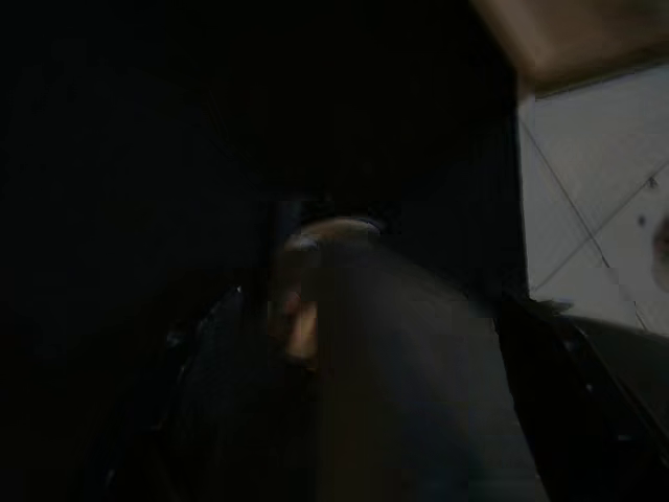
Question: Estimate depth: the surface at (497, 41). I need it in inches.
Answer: Maybe 24.4 inches.

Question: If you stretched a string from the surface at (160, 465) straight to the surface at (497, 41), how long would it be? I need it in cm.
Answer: 70.1 centimeters or so.

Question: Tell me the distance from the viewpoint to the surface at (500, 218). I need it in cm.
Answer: Roughly 71.6 centimeters from the viewpoint.

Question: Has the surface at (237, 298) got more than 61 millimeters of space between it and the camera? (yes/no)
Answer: Yes.

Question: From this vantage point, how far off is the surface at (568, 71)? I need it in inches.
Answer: I'd estimate 22.3 inches.

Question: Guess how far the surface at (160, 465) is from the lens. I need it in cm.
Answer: It's about 6.5 centimeters away.

